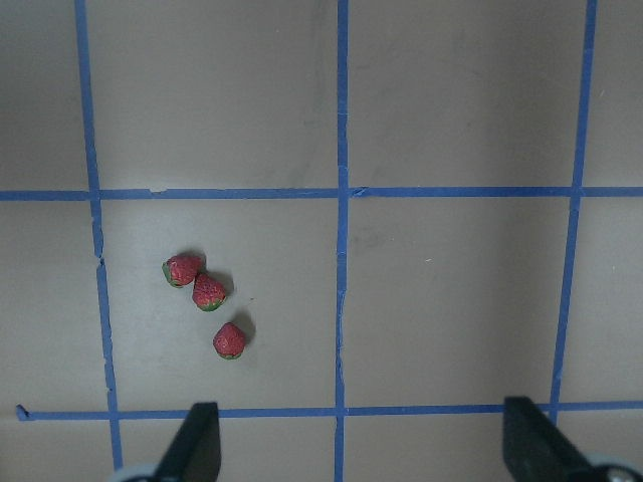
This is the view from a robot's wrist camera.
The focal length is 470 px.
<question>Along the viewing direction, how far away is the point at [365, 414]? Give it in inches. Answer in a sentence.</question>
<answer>The point at [365, 414] lies at roughly 20.0 in from the camera.</answer>
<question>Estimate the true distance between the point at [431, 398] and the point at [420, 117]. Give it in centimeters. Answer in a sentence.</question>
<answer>Between the point at [431, 398] and the point at [420, 117], the distance is 29.6 cm.</answer>
